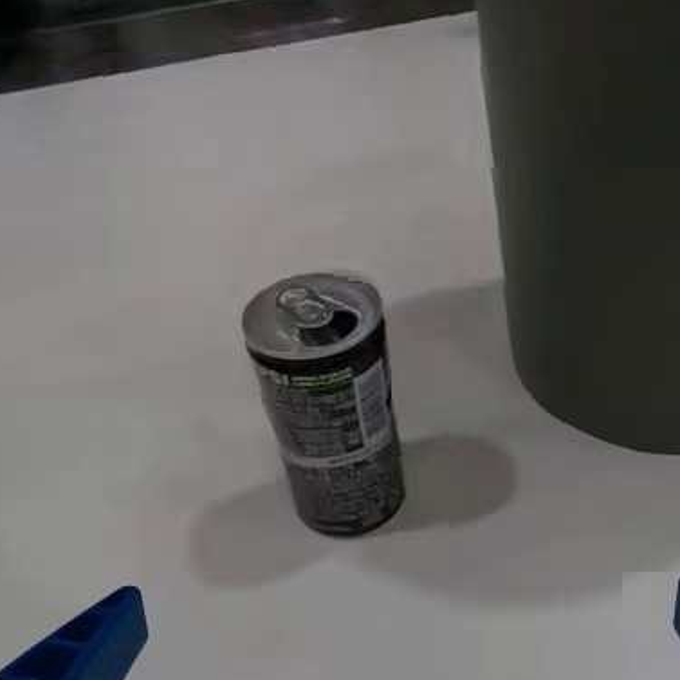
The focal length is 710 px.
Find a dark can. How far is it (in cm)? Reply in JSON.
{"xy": [321, 368], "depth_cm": 24.7}
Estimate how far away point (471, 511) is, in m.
0.318
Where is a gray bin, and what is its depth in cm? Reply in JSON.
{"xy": [668, 80], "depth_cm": 21.3}
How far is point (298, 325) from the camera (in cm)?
25.7
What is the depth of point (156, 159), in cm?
62.6
